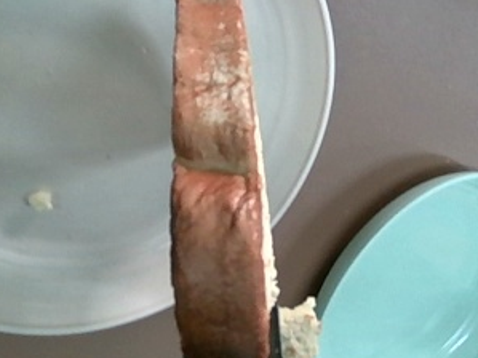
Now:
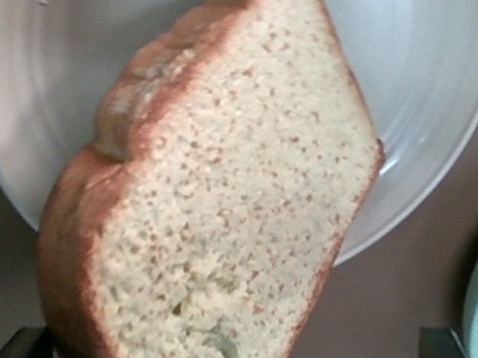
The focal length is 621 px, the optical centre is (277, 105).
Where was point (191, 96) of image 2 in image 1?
moved
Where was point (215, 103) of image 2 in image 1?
moved
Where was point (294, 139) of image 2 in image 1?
moved
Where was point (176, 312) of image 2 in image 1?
moved
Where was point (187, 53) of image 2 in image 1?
moved
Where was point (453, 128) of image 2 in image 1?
[289, 177]
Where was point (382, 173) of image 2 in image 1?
hidden
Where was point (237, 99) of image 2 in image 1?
moved
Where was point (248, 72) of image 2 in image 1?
moved
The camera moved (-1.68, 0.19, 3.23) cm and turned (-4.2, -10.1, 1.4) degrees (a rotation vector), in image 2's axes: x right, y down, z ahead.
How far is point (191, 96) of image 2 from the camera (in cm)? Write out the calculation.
Same point in image 1: it moved, so can't triangulate
Depth by eye ≈ 14.7 cm
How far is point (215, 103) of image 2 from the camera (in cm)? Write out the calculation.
Same point in image 1: it moved, so can't triangulate
Depth by eye ≈ 15.2 cm
